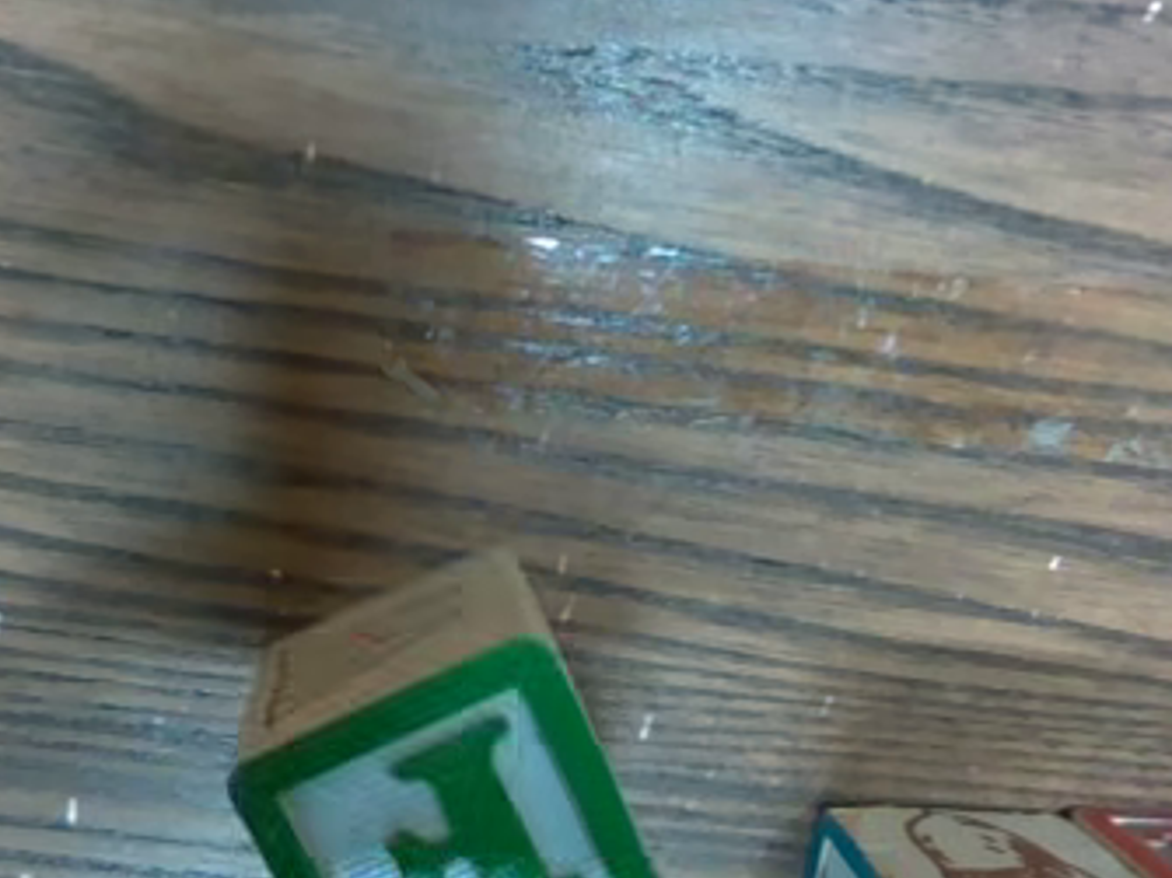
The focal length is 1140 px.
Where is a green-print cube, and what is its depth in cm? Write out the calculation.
Pixel: (418, 785)
Opposite edges: (271, 866), (588, 725)
Size in the image = sqrt((588 - 271)^2 + (866 - 725)^2) = 347 px
Real size: about 2.8 cm
Depth = focal length * real size / size in the image = 1140 * 2.8 / 347 = 9.2 cm
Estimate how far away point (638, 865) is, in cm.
9.5
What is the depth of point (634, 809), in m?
0.13
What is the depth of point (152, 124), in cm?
10.8
